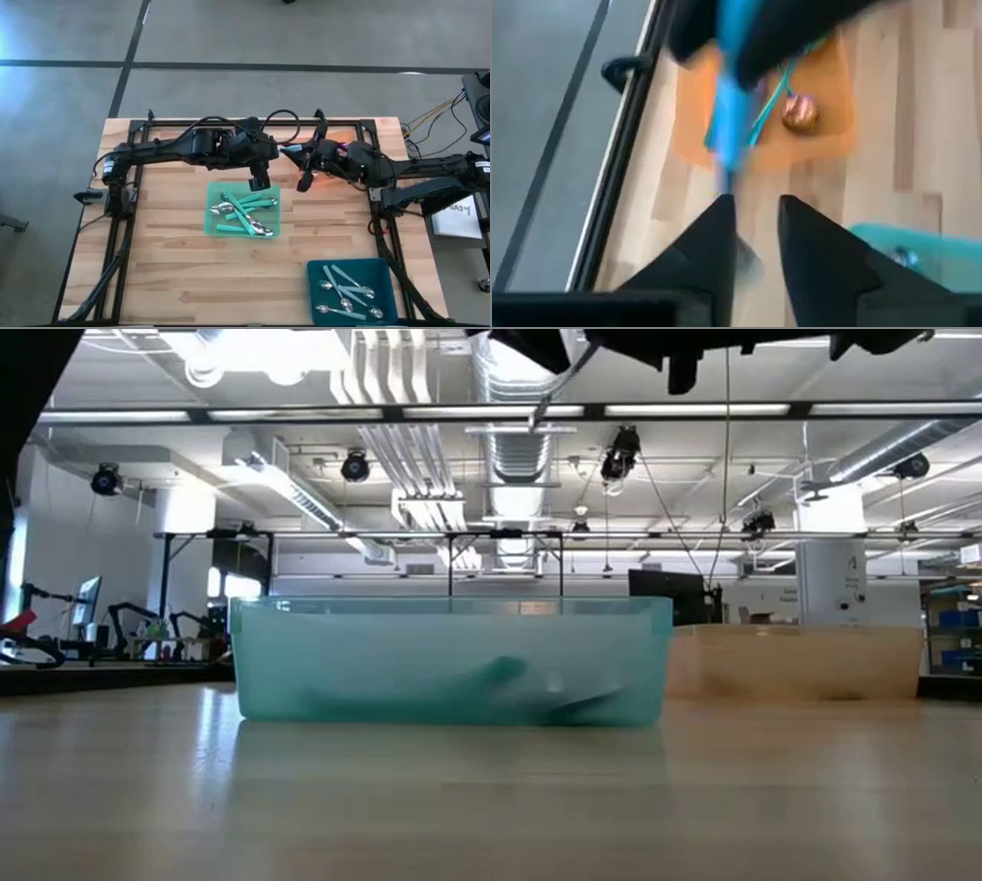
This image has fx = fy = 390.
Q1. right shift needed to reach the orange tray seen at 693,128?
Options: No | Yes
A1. No

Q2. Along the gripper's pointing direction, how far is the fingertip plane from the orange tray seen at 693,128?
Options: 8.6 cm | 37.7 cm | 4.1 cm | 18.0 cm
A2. 37.7 cm

